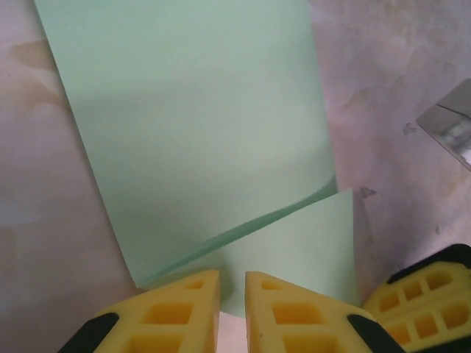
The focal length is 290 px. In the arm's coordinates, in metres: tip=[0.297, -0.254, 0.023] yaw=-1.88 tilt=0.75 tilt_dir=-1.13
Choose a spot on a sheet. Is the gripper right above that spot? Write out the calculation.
Sheet: at (191, 118)
Where the gripper would land: (217, 276)
Offset right in the image ~ -0.010 m
Offset up in the image ~ 0.055 m
Image right, in the arm's axes = (cos(yaw), sin(yaw)) = (cos(-1.88), sin(-1.88)) = (-0.304, -0.953)
Image up, in the arm's axes = (-sin(yaw), cos(yaw)) = (0.953, -0.304)
Move = offset right * image right + offset up * image up = -0.010 * (-0.304, -0.953) + 0.055 * (0.953, -0.304) = (0.055, -0.007) m
Target = tip + move = (0.297, -0.254) + (0.055, -0.007) = (0.352, -0.261) m
Length of the move = sqrt(0.055**2 + (-0.007)**2) = 0.055 m
Lined up (within 0.02 m)? 0.055 >= 0.02, so no
